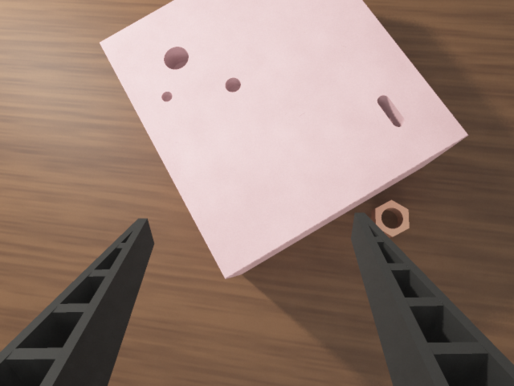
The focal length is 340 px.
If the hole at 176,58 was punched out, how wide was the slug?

Approx. 1.8 centimeters

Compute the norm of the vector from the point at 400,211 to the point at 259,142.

Approx. 13.0 centimeters

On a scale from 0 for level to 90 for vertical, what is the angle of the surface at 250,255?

Approx. 0°

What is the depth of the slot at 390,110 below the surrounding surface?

Approx. 1.5 centimeters

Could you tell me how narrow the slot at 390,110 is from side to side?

Approx. 0.8 centimeters

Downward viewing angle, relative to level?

Approx. 77°

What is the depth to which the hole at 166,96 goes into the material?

Approx. 0.5 centimeters

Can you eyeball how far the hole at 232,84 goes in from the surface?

Approx. 1.1 centimeters

